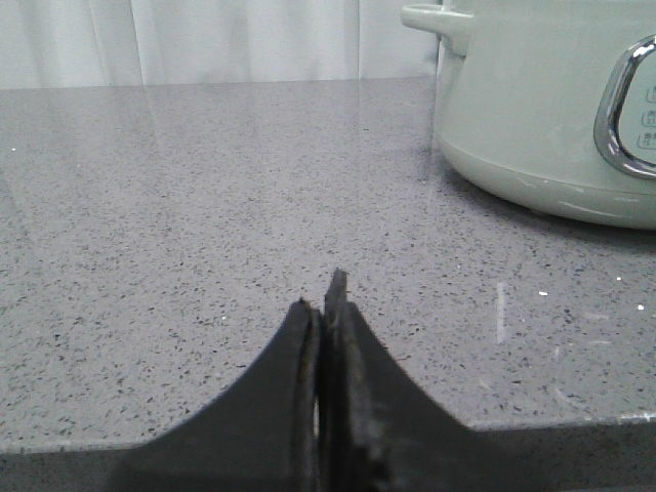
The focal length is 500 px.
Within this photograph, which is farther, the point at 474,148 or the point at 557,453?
the point at 474,148

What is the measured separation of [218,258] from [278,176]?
13.2 cm

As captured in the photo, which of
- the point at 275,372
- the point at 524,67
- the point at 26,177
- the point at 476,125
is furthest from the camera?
the point at 26,177

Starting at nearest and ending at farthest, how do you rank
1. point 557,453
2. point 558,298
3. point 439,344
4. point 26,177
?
point 557,453 < point 439,344 < point 558,298 < point 26,177

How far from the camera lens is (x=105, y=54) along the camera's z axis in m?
0.730

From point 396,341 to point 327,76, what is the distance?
0.596 m

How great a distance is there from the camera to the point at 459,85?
0.331 m

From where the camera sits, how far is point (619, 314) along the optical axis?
236 millimetres

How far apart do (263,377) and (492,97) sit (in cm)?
26.7

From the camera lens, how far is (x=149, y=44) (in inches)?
28.54

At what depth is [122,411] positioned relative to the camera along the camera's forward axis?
0.193 metres

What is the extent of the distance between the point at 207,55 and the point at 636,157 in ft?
2.031

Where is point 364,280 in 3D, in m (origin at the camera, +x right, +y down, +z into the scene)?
(0.019, 0.030, 0.268)

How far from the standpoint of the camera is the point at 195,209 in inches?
14.02

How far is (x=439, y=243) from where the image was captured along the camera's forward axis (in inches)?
11.84

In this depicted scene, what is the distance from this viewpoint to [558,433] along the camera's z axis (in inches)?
7.14

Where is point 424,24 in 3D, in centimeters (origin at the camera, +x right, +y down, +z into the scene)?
(6.1, -12.6, 32.0)

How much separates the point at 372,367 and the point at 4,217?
0.357m

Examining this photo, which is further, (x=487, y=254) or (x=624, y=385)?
(x=487, y=254)

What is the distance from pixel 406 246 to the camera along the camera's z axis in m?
0.300

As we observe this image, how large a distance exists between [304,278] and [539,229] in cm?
15.2

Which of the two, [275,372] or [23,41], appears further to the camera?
[23,41]

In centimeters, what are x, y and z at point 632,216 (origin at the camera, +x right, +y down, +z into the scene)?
(16.7, -0.4, 27.9)
